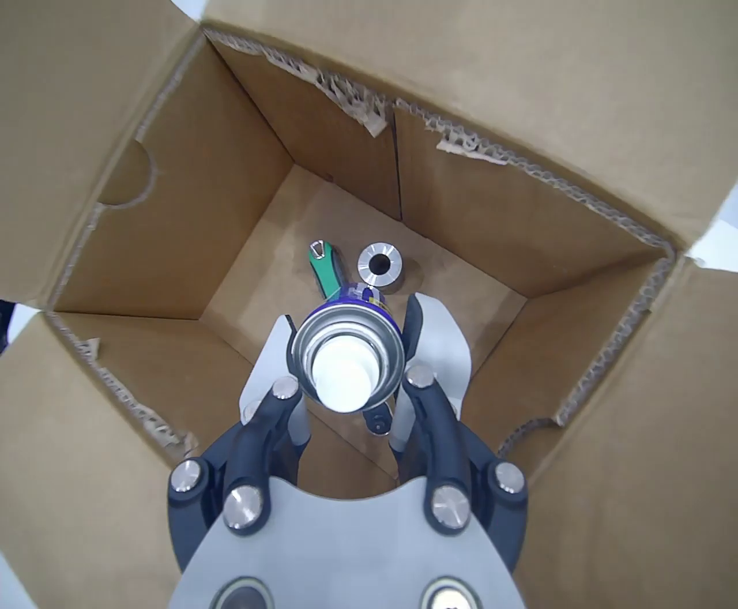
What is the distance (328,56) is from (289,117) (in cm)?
8.2

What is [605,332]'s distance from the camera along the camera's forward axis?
118 mm

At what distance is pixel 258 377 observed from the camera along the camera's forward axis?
0.098 meters

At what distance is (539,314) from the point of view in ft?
0.669

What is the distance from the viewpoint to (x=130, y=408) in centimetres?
16.9

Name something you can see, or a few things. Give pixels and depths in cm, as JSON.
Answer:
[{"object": "purple spray can", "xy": [347, 352], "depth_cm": 8.7}, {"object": "silver metal cylinder", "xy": [380, 266], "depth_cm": 24.9}, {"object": "open cardboard box", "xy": [174, 191], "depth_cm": 21.9}]

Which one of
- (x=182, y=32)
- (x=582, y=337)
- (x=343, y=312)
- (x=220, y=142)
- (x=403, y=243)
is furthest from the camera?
(x=403, y=243)

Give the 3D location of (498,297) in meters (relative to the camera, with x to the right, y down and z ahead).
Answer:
(0.136, -0.012, 0.259)

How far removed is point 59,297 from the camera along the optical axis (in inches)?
7.66

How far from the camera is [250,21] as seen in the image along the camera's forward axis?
0.507 feet

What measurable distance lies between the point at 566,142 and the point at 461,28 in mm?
74

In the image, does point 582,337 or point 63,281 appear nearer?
point 582,337

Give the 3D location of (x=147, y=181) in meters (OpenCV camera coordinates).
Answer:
(-0.153, -0.096, 0.199)

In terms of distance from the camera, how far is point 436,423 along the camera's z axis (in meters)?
0.074

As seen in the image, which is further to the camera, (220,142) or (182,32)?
(220,142)

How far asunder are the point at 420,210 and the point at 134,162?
0.212 m

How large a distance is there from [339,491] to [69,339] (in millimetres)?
225

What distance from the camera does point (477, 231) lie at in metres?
0.196
